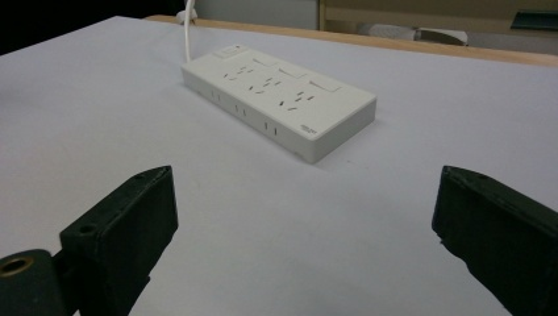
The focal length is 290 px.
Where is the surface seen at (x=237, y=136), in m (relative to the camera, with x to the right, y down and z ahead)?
(-0.037, -0.021, 0.263)

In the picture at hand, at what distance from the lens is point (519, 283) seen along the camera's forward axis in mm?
66

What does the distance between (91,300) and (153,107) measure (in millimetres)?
286

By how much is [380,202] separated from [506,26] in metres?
1.362

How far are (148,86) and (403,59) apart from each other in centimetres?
32.0

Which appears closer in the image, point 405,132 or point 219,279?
point 219,279

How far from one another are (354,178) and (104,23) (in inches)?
25.48

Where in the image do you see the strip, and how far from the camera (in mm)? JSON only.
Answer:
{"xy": [280, 99], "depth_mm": 259}

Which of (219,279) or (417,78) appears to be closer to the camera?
(219,279)

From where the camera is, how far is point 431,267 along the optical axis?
157 millimetres

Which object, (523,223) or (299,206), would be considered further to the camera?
(299,206)

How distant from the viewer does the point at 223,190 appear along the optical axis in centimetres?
21.3

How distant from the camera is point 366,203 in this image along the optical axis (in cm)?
19.4

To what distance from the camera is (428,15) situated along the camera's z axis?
1.220 m

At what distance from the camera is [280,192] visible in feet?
0.680

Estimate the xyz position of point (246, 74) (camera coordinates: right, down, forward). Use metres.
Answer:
(-0.033, -0.089, 0.302)

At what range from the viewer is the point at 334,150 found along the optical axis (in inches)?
9.31

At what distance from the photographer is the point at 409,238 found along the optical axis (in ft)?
0.563
